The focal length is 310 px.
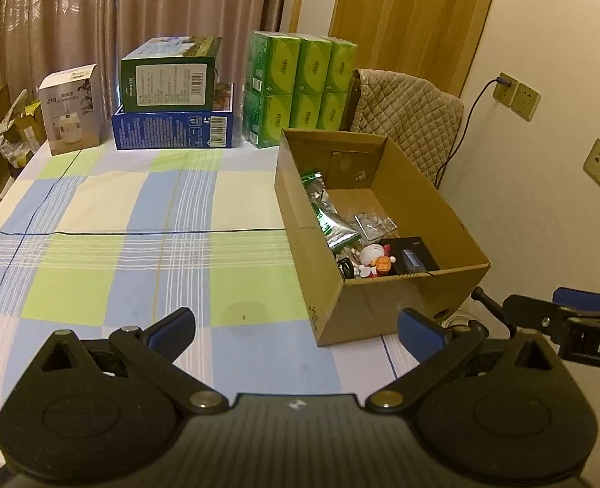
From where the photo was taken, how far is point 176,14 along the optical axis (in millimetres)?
1125

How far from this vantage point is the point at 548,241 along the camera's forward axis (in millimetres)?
613

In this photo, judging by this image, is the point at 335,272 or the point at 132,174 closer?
the point at 335,272

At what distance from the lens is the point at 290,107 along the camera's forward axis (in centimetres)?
65.9

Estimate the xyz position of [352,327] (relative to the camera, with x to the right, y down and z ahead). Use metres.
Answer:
(0.062, 0.098, 0.351)

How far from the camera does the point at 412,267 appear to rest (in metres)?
0.431

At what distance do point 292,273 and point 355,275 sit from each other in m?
0.098

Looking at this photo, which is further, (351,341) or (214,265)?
(214,265)

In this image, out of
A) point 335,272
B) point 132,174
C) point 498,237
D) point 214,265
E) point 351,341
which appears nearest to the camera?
point 335,272

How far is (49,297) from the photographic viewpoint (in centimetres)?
33.1

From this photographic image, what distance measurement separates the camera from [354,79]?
29.62 inches

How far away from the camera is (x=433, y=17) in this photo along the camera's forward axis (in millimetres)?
655

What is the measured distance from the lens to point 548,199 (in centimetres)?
60.3

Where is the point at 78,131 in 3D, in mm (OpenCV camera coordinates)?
(-515, -259, 545)

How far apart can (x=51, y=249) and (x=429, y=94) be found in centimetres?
101.5

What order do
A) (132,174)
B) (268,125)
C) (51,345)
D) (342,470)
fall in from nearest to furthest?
(342,470), (51,345), (132,174), (268,125)

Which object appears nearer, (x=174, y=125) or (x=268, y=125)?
(x=174, y=125)

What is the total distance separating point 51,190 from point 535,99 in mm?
1188

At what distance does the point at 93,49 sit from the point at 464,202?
1.858 metres

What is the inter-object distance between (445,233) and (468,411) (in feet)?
1.370

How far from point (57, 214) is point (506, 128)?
1.124 meters

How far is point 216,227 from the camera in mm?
493

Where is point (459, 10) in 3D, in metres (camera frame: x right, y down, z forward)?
(0.485, -0.699, 0.634)
